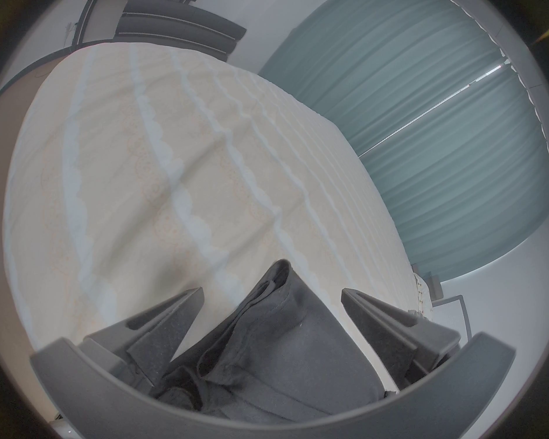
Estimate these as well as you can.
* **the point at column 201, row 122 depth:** 144 millimetres
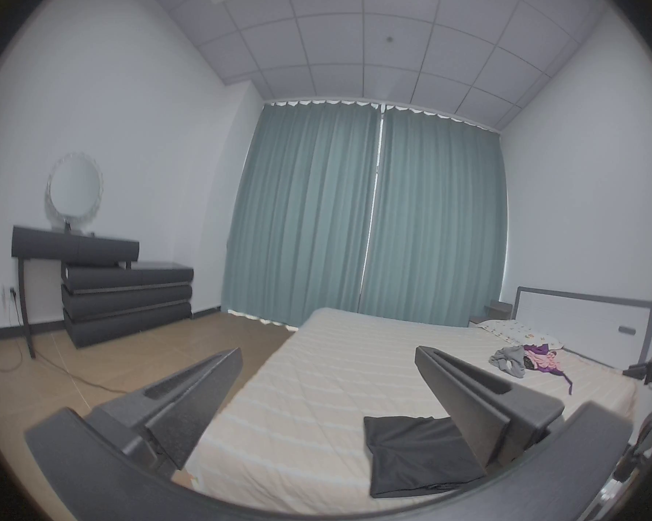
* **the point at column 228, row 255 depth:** 2182 millimetres
